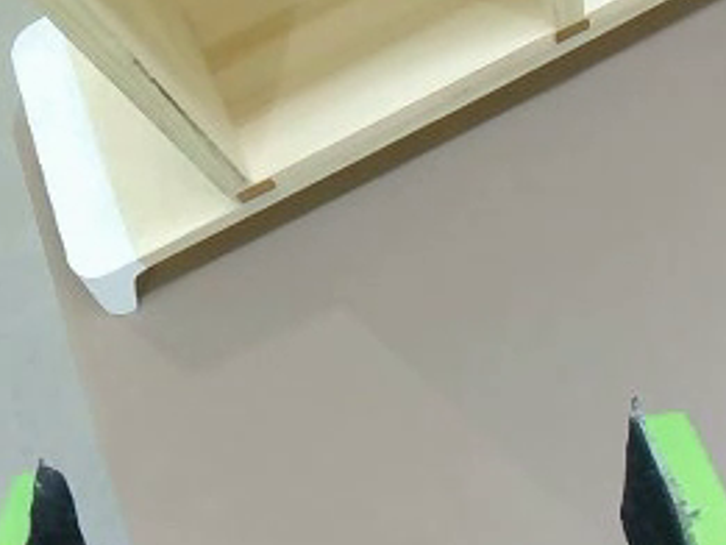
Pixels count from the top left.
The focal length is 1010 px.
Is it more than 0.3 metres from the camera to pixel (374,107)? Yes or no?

Yes.

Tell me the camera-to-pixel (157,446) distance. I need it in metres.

0.573 metres.

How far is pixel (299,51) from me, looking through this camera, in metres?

0.549 metres.

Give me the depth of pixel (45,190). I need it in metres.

0.580 metres.

